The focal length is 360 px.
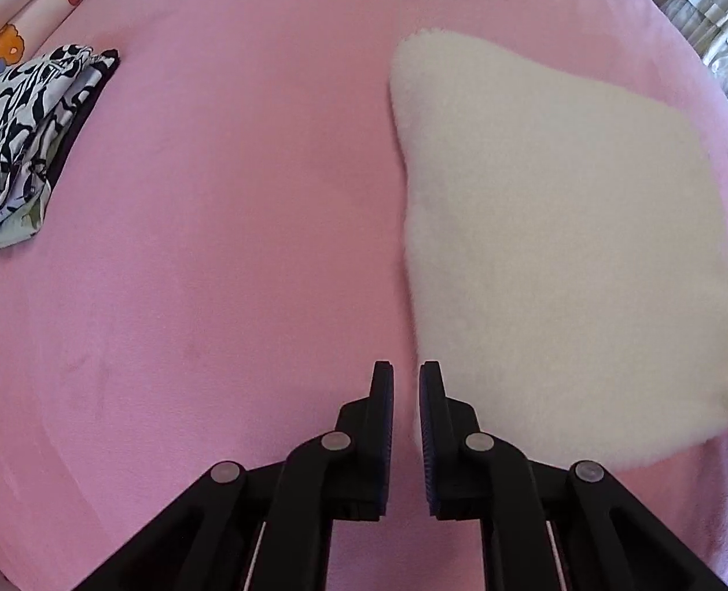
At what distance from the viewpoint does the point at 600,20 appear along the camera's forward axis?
1.081ft

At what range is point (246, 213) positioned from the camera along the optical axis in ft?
0.801

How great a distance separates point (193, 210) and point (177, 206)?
18 mm

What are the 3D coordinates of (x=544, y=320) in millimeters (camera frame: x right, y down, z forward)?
(93, 13, 168)

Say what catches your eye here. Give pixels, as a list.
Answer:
- pink bed [199, 239]

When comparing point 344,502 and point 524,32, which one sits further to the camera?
point 524,32

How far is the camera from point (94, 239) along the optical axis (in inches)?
9.85

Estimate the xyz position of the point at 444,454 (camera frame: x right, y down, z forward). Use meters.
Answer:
(0.017, 0.036, 0.073)

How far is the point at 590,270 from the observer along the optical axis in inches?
7.17

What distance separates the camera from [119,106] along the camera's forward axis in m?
0.306

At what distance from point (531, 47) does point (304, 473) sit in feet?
1.417

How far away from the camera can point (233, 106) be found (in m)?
0.280

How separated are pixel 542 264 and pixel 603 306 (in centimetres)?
4.7

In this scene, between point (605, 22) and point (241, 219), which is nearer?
point (241, 219)

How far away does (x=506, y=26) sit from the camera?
30.7 cm

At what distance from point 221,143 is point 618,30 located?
22.58 inches

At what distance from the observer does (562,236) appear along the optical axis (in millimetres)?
191
